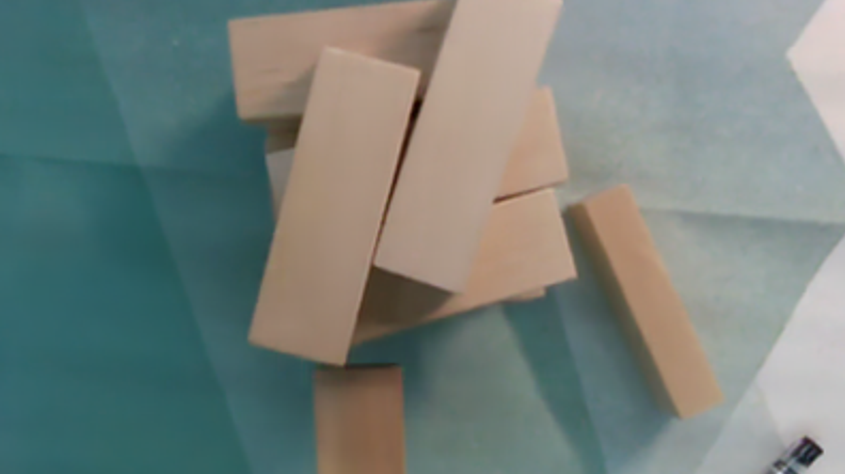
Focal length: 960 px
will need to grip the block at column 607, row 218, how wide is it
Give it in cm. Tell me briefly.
Around 1.9 centimetres, I'd say.
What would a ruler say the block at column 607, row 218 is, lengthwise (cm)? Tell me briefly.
around 7.4 centimetres
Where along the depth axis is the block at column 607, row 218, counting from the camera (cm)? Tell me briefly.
Roughly 30.0 centimetres from the viewpoint.
